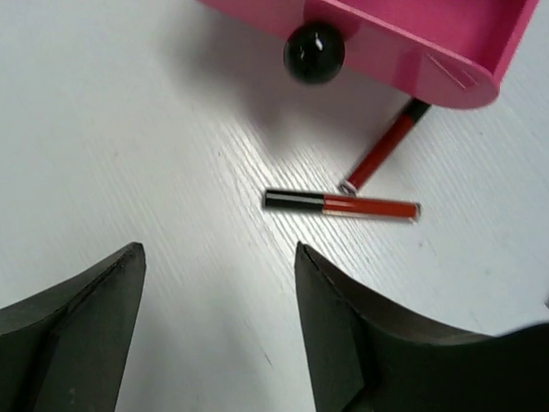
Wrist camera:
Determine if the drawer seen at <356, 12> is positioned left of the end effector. no
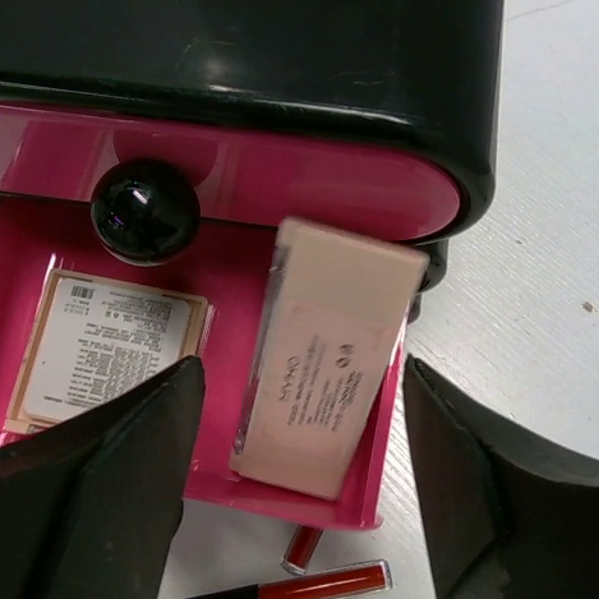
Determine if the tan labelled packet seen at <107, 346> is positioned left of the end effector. yes
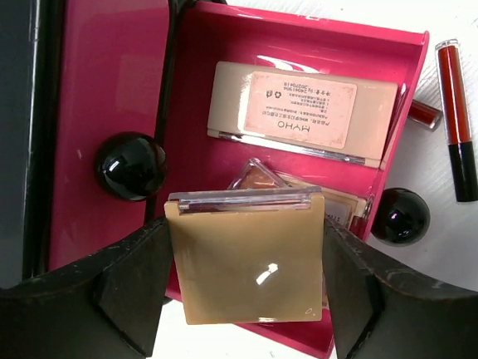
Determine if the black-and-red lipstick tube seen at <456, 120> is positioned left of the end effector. no
